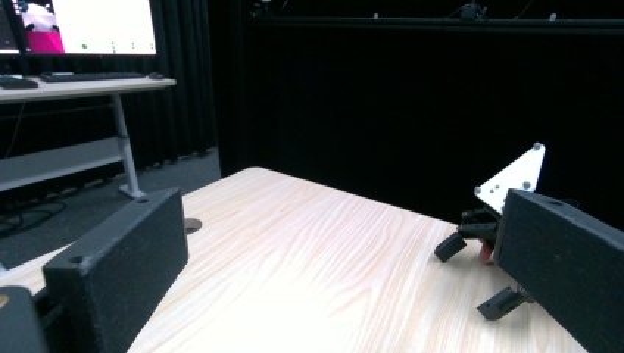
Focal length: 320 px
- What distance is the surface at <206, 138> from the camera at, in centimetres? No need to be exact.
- about 279 cm
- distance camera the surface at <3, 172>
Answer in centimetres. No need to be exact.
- about 153 cm
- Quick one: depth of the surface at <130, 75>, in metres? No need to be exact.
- about 1.75 m
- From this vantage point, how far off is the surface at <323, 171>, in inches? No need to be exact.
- about 65 in
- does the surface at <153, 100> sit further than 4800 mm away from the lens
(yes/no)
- no
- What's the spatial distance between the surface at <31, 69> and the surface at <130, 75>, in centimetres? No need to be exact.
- about 45 cm
